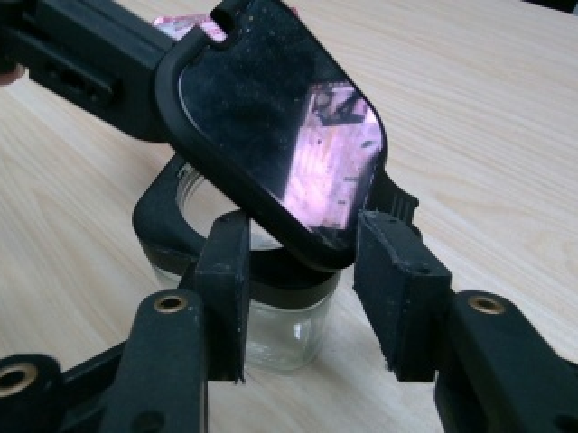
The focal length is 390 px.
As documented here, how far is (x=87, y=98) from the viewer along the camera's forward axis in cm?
9.3

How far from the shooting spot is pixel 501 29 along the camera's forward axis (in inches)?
16.40

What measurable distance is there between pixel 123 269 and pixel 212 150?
0.143 metres

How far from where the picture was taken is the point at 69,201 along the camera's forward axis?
242mm

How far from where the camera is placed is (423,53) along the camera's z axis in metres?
0.380

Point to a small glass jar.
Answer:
(286, 320)

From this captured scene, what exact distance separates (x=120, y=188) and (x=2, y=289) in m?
0.087

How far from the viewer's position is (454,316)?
0.066m

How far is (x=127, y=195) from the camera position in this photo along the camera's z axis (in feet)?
0.812

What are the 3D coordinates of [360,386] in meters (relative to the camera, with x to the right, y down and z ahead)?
(0.032, 0.077, 0.178)

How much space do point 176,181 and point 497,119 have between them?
274 millimetres

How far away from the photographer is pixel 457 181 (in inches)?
10.55

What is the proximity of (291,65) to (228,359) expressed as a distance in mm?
87

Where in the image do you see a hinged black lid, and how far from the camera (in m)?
(280,136), 0.112 m

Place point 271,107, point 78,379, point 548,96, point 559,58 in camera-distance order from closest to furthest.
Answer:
1. point 78,379
2. point 271,107
3. point 548,96
4. point 559,58

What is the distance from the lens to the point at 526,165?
0.281 m

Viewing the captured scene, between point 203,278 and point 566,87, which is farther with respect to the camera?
point 566,87

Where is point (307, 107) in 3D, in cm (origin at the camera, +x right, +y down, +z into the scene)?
(0.6, -3.4, 12.1)

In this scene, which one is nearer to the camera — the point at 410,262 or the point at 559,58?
the point at 410,262
